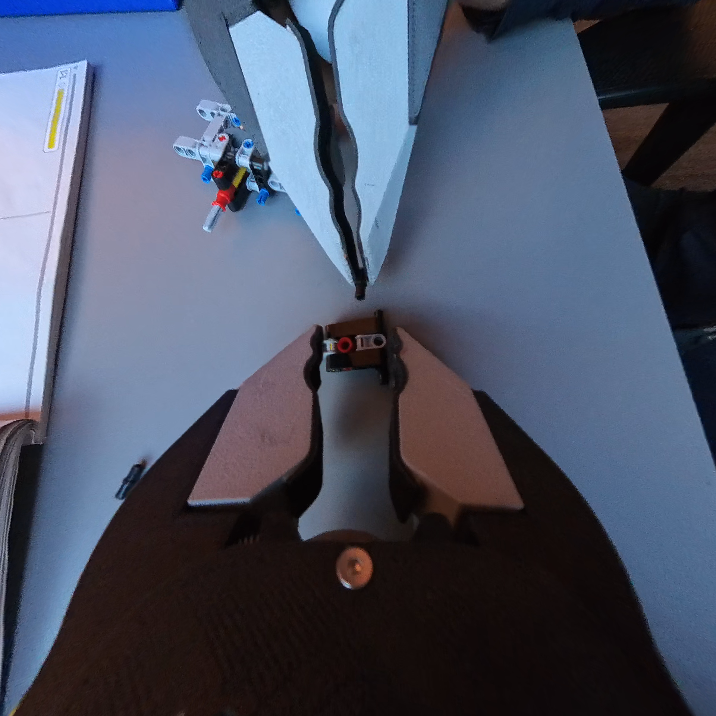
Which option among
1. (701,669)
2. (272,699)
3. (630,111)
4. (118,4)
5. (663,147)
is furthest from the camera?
(630,111)

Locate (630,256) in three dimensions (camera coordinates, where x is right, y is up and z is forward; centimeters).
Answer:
(15.4, 5.7, 17.0)

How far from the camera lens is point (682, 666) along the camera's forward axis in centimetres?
12.2

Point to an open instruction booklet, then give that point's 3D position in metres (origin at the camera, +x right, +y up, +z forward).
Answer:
[31, 232], at (-0.200, 0.077, 0.184)

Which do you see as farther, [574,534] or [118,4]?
[118,4]

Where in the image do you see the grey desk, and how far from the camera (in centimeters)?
(484,271), 17.2 centimeters

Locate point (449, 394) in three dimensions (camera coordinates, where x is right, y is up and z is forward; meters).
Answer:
(0.028, -0.011, 0.092)

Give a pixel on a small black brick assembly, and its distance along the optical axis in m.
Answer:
[356, 356], 0.147 m

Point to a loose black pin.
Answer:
(129, 480)

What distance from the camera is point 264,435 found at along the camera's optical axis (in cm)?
7.8

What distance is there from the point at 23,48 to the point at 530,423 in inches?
17.66

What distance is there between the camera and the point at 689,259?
8.40 inches

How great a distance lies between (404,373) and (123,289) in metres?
0.18

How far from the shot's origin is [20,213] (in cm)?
18.8

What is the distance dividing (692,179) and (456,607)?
1.51 meters

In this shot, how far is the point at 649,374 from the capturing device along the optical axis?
0.503 feet

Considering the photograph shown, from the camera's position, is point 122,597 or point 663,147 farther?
point 663,147

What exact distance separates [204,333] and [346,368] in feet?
0.28

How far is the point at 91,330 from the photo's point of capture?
0.561 feet

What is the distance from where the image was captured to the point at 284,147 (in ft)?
0.40

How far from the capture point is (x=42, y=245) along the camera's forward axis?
180mm
